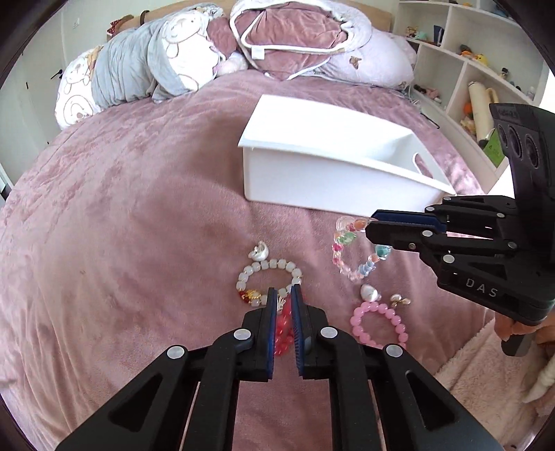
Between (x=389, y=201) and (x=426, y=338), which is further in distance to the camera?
(x=389, y=201)

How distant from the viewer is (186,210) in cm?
24.4

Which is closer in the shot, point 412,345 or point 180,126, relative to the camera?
point 412,345

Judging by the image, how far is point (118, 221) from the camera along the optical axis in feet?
0.711

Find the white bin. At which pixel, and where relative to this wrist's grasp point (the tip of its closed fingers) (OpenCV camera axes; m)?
[333, 167], offset (0.060, -0.116, 0.093)

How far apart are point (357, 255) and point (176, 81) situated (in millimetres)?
732

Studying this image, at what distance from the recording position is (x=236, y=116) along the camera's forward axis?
0.405m

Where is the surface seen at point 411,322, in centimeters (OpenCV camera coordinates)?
(16.2, 10.3, 21.2)

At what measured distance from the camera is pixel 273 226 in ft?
0.881

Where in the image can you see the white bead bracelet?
(269, 281)

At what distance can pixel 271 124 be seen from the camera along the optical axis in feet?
1.110

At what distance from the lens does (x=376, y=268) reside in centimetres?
25.3

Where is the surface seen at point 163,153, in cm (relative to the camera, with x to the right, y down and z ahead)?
(-19.7, -14.5, 30.1)

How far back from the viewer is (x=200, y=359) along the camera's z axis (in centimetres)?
7.0

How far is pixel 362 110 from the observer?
21.95 inches

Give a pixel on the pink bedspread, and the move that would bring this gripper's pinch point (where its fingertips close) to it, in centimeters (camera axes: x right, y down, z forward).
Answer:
(121, 226), offset (-19.6, -5.2, 8.1)

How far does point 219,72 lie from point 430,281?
865 mm

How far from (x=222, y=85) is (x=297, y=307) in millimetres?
658

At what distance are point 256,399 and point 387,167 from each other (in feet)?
0.914

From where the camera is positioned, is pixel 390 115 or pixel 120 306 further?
pixel 390 115

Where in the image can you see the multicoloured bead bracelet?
(354,248)
